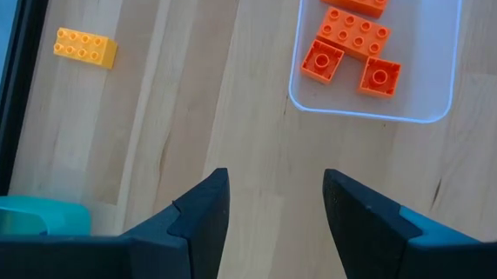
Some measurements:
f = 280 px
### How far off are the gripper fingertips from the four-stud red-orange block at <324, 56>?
8.1 in

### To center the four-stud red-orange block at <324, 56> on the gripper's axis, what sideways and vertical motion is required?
2.5 in to the right, then 1.4 in up

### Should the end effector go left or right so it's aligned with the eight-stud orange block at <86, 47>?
left

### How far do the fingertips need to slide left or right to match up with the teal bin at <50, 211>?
8.3 in to the left

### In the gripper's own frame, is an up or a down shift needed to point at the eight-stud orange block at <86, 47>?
up

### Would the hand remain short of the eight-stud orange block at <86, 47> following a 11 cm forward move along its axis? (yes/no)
yes

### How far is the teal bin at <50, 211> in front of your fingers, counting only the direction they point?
5.5 in

